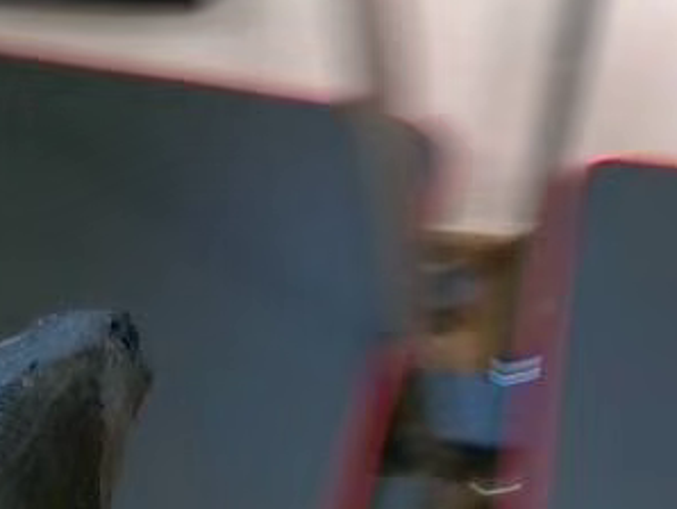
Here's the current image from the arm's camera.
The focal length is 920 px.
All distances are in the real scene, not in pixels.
Pixel (101, 346) lies at a distance from pixel (314, 416) of about 0.307 metres.
In camera coordinates, pixel (314, 416) has a depth of 0.393 metres.
From the viewpoint of this photo, pixel (419, 471) is 0.395 metres away.
From the lens, pixel (385, 455) is about 0.392 metres away.
Relative to the camera, pixel (21, 464) sits at a depth of 0.073 metres.
